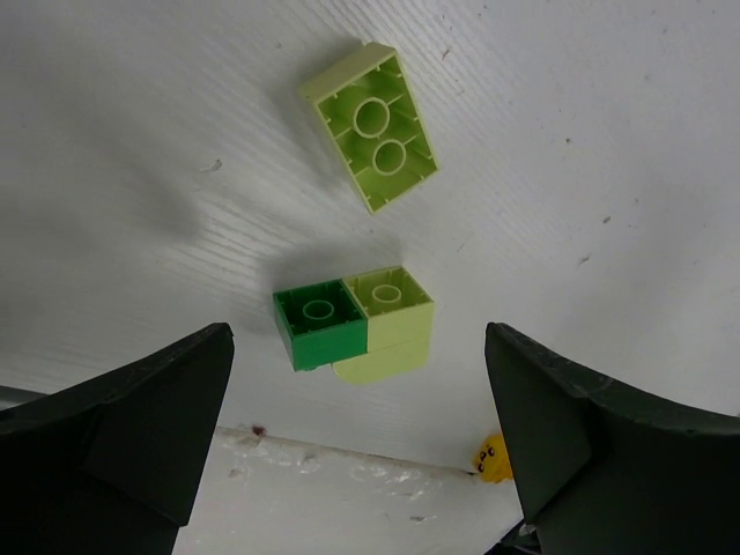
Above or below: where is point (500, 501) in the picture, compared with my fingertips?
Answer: Point (500, 501) appears below the fingertips in the picture.
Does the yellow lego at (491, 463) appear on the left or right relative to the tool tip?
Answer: My answer: right.
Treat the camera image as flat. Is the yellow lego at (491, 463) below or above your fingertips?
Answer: The yellow lego at (491, 463) appears below the fingertips in the camera image.
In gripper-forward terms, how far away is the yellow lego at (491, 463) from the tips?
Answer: 30 millimetres from the fingertips.
